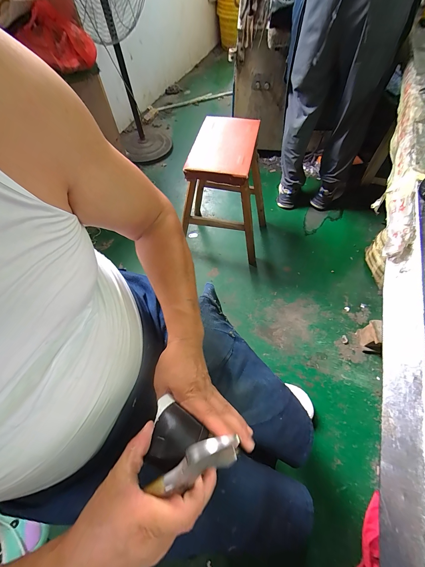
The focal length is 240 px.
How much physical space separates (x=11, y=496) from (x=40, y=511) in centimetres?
9.5

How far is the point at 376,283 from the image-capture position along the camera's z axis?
115.3 centimetres

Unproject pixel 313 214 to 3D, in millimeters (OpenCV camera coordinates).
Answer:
(584, -397, 1372)

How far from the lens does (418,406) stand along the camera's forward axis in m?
0.268

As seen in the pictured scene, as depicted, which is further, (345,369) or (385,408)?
(345,369)

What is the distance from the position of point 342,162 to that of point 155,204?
125.6cm

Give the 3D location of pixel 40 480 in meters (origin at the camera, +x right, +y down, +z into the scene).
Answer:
(-0.192, 0.220, 0.265)

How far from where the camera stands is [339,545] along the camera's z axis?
27.33 inches

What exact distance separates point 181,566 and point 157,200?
982 mm

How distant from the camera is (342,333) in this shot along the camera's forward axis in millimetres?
1025

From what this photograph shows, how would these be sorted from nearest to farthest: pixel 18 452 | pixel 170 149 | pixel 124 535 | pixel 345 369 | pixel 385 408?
pixel 124 535 < pixel 18 452 < pixel 385 408 < pixel 345 369 < pixel 170 149

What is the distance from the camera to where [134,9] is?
1.268 metres

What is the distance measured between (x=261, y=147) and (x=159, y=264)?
65.94 inches

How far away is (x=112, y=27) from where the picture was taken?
4.085 feet

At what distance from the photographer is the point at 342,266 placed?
1200 mm

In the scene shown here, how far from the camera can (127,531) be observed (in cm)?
20.1

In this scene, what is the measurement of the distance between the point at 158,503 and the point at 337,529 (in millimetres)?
847

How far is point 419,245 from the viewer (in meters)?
0.388

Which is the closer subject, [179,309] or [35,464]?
[35,464]

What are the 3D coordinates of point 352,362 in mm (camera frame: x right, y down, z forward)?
(568, 322, 960)

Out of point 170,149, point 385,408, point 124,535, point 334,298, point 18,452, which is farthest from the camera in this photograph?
point 170,149

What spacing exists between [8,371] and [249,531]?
1.281 feet

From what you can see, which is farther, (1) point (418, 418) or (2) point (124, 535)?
(1) point (418, 418)
